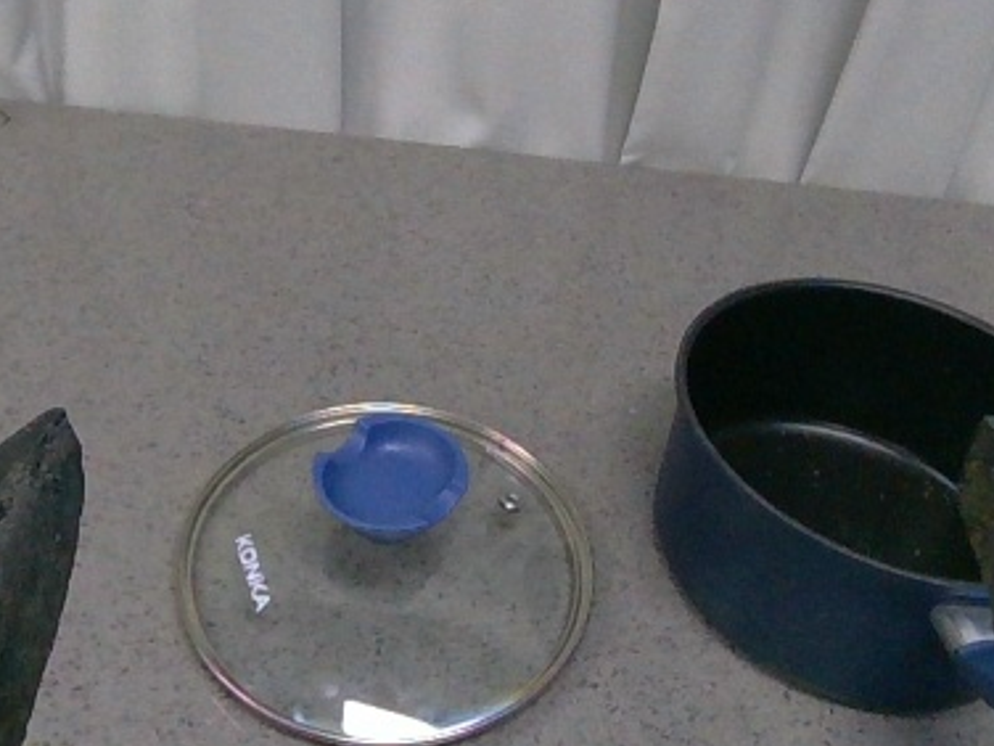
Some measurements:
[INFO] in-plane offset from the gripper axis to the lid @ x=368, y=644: Left: 1.1 inches / down: 10.4 inches
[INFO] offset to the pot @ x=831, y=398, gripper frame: Right: 7.4 inches / down: 9.6 inches / forward: 12.7 inches
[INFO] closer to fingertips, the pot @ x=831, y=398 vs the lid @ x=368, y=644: The lid
